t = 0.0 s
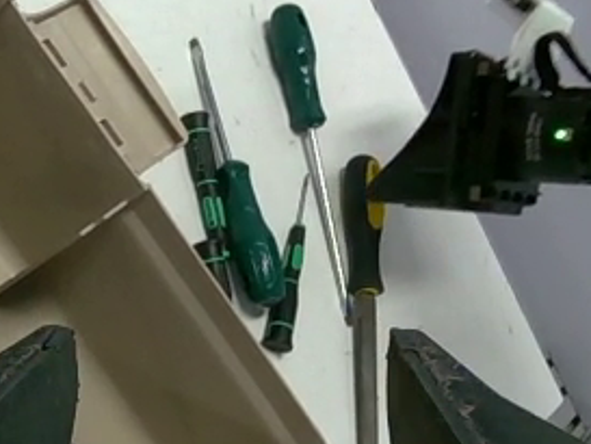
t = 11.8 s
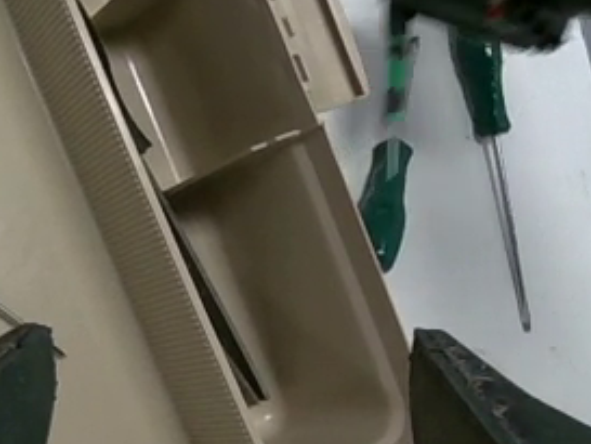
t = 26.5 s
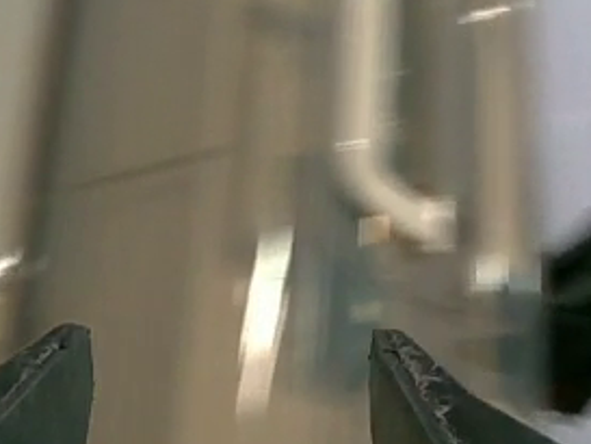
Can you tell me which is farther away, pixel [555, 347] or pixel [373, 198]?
pixel [555, 347]

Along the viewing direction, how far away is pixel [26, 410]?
11 cm

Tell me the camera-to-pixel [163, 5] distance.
29 cm

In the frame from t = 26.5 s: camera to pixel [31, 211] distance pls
27 cm

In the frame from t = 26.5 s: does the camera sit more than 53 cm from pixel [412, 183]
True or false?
false

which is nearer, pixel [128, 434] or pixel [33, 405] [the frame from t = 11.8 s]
pixel [33, 405]

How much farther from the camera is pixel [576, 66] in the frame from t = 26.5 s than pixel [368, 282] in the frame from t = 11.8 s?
47 cm

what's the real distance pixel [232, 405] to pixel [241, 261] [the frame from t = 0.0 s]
14 cm

